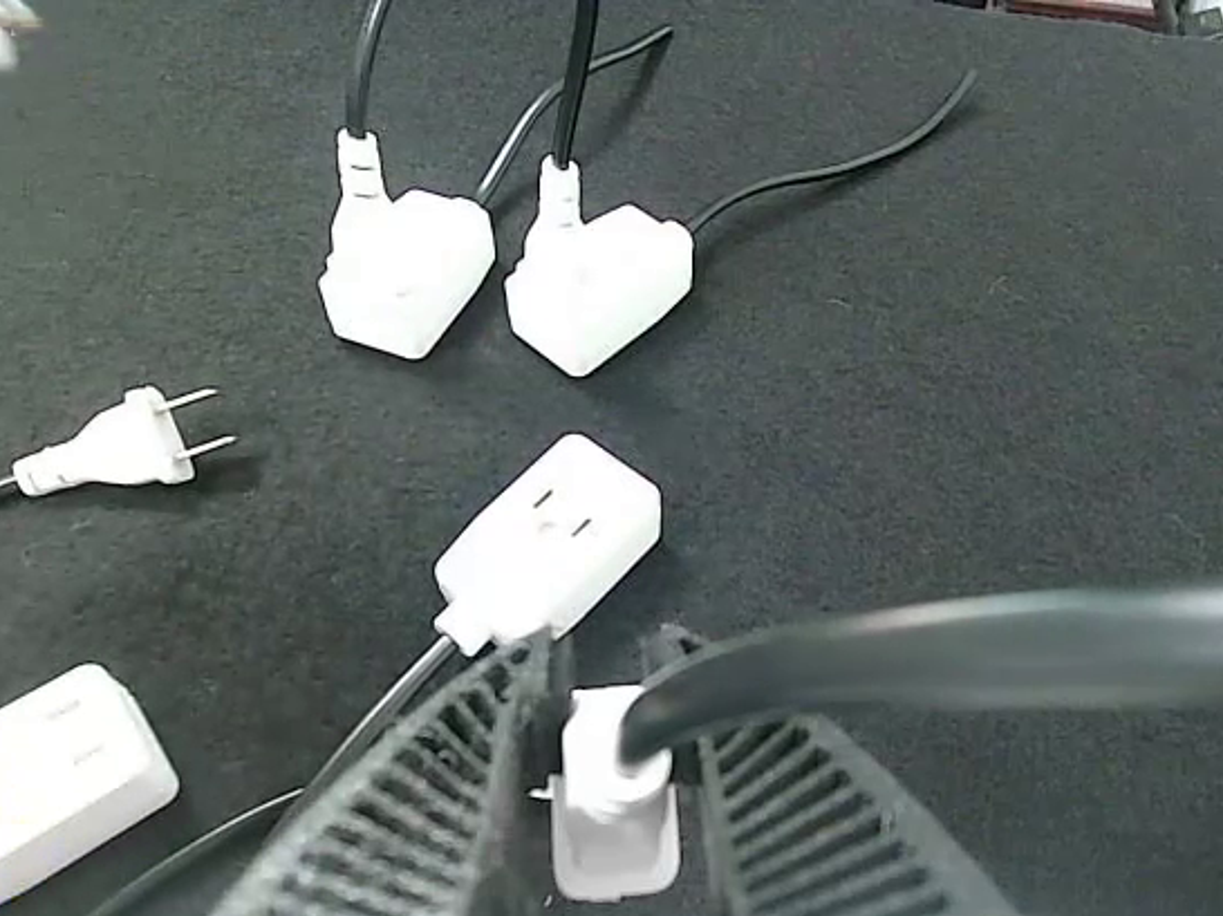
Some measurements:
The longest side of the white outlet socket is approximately 55 mm.
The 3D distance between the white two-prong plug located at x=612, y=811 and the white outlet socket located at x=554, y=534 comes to 118 mm.
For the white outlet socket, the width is 33 mm.
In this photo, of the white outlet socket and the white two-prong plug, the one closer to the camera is the white two-prong plug.
